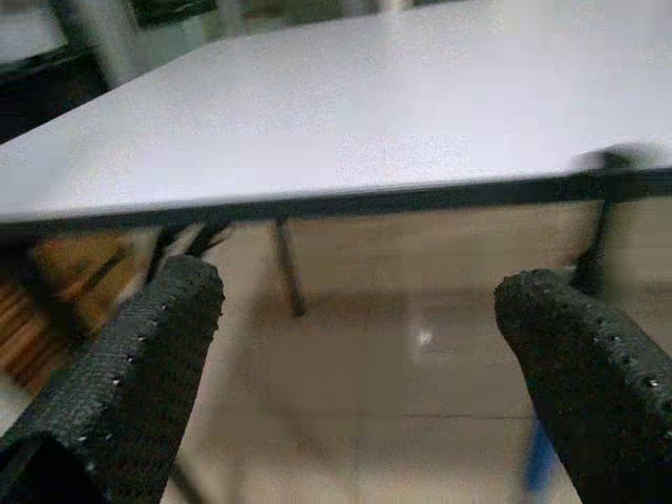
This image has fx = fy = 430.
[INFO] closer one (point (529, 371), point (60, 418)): Point (60, 418).
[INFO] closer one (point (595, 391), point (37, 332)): Point (595, 391).
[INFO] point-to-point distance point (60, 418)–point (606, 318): 86 millimetres.
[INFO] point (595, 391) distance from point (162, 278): 79 millimetres.
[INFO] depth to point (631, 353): 65 millimetres.
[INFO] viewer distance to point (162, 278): 79 millimetres.
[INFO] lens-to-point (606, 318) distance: 73 millimetres.
